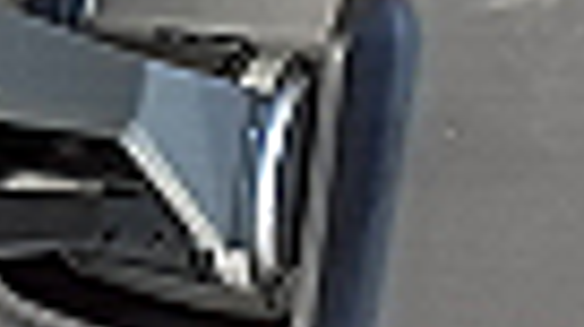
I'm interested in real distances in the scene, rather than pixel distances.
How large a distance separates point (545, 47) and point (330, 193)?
0.416 ft

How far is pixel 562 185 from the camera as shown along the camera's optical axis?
1.280 ft

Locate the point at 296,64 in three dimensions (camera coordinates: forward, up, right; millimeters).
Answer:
(375, 48, 2)

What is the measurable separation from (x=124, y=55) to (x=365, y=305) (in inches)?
7.88

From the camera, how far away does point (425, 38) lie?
1.340 feet

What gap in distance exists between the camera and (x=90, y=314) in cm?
45.5

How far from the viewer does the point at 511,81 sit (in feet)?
1.307

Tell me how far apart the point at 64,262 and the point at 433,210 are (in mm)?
247

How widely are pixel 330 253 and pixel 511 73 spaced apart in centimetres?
12.6

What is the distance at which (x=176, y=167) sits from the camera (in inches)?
12.00

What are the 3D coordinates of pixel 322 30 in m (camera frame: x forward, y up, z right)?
(0.456, 0.078, 0.017)

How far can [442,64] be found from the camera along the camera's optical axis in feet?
1.329

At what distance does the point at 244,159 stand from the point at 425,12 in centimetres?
13.3

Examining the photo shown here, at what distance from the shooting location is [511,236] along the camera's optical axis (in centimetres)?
39.4

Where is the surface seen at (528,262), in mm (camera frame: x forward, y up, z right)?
(392, -45, 109)

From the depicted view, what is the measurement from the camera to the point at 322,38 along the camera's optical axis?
1.480ft

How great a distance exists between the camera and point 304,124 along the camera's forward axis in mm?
376
